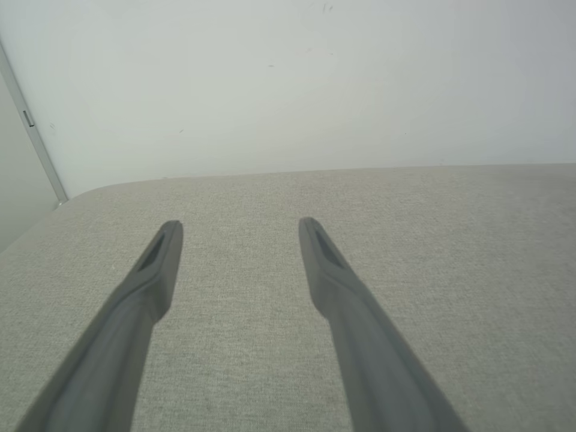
(1) Estimate how far from the lens the spot at pixel (251,57) is. (Unit: m)
Solution: 0.559
(2) Which one is deeper in the image, the spot at pixel (225,349) or the spot at pixel (504,191)?
Solution: spot at pixel (504,191)
(3) Would you say the spot at pixel (8,329) is behind the spot at pixel (392,83), depth-wise, from the camera's view?
Solution: no
(4) Camera-to-spot at pixel (260,57) range, in m?
Solution: 0.560
